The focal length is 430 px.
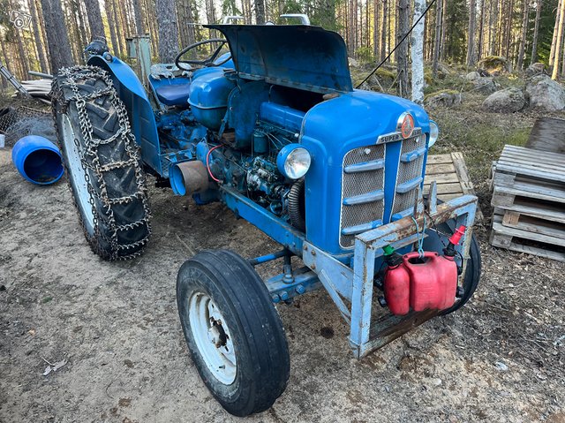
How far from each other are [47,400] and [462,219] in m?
2.52

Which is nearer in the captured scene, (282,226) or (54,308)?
(282,226)

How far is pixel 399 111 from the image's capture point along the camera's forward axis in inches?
88.4

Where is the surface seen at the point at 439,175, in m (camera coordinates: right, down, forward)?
(1.63, -0.38, 4.48)

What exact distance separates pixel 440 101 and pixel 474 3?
14.5 meters

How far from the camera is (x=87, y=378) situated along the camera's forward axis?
2553 millimetres

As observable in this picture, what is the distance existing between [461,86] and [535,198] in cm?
969

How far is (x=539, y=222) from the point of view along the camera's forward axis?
394 centimetres

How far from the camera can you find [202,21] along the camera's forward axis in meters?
29.8

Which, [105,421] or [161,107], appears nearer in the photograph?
[105,421]

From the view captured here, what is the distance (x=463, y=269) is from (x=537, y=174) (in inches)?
75.2

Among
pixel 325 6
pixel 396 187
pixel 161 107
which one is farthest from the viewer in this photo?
pixel 325 6

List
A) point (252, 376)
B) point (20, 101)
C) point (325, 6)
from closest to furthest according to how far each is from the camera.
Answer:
point (252, 376), point (20, 101), point (325, 6)

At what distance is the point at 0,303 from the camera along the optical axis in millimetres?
3256

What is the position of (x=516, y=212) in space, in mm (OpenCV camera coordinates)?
(2047, 8, 3775)

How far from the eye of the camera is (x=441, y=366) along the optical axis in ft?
8.60

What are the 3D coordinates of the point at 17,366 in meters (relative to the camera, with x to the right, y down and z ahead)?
(-1.63, 0.96, 2.65)

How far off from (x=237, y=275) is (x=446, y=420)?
53.5 inches

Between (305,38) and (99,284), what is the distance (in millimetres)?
2442

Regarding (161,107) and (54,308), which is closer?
(54,308)

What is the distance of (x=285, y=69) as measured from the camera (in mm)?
2674

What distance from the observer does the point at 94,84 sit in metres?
3.38

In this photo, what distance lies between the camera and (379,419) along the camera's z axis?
228 cm
